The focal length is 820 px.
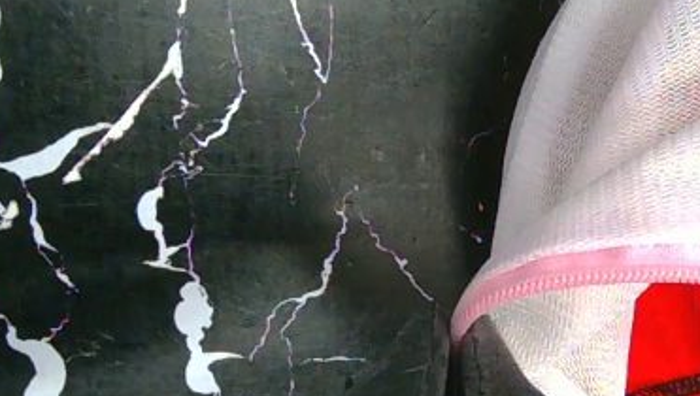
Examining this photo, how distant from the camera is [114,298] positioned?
0.187m

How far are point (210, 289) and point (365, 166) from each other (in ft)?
0.150

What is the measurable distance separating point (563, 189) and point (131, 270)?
0.328 ft

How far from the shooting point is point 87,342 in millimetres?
187

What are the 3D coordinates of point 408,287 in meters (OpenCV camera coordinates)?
(0.016, 0.023, 0.209)

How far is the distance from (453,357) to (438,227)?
0.079 m

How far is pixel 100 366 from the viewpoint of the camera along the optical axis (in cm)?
19.0

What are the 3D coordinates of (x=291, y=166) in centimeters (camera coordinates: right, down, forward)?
(-1.3, -0.7, 19.1)

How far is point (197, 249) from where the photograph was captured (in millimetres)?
189

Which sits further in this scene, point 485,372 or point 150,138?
point 150,138

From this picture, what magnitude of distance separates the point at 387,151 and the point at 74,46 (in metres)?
0.071

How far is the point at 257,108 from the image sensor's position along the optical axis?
185mm

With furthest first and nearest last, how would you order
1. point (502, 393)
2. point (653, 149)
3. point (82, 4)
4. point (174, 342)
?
point (174, 342), point (82, 4), point (653, 149), point (502, 393)

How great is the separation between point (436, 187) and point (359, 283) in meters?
0.031

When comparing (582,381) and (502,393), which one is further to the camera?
(582,381)

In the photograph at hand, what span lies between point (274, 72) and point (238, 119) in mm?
13

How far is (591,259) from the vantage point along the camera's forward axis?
0.114 metres

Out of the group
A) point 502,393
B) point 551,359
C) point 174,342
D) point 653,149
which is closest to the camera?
point 502,393

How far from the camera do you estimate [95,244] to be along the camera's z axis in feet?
0.598

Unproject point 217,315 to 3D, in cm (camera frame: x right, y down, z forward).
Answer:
(-3.0, 2.8, 19.5)

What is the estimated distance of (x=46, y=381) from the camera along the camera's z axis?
0.187m

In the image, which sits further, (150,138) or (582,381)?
(150,138)

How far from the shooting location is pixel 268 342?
20.1 centimetres
